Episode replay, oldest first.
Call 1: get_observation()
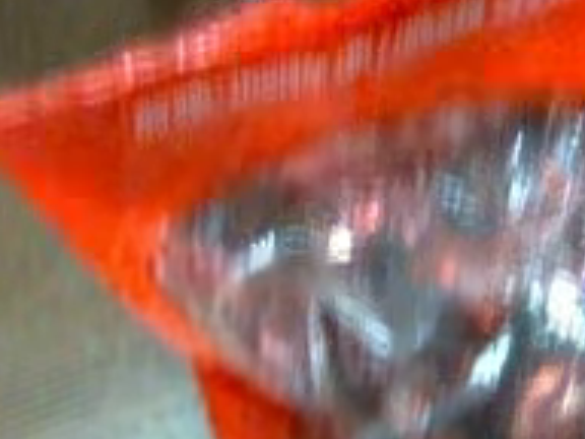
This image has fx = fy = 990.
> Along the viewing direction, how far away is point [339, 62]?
approx. 15.1 centimetres
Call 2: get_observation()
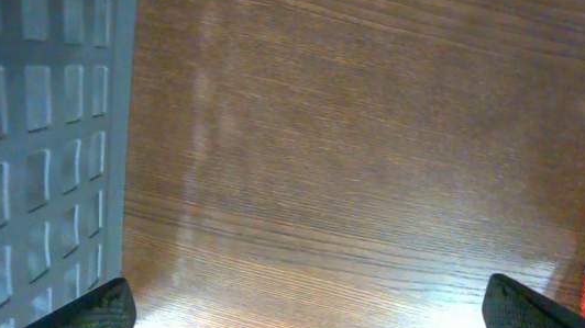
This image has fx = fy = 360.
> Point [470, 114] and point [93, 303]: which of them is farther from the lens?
point [470, 114]
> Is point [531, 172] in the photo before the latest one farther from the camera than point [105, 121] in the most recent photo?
no
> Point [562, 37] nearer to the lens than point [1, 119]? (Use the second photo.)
no
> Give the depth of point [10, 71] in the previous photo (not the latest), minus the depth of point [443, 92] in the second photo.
-3.3 centimetres
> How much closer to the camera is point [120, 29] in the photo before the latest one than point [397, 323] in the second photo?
8.6 centimetres
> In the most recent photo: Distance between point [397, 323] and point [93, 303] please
approx. 23.2 centimetres
